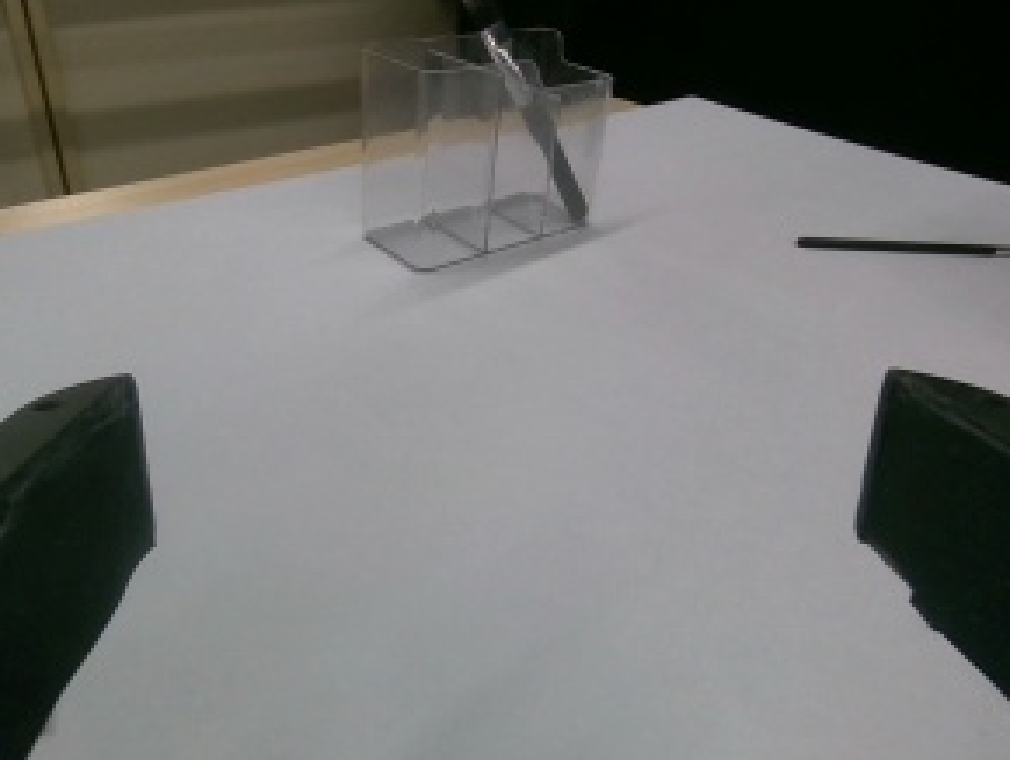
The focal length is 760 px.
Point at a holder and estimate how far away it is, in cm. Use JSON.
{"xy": [482, 144], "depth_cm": 36.6}
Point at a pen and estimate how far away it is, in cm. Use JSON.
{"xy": [952, 249], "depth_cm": 43.4}
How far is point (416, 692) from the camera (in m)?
0.192
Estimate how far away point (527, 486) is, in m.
0.257
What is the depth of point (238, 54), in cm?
151.8
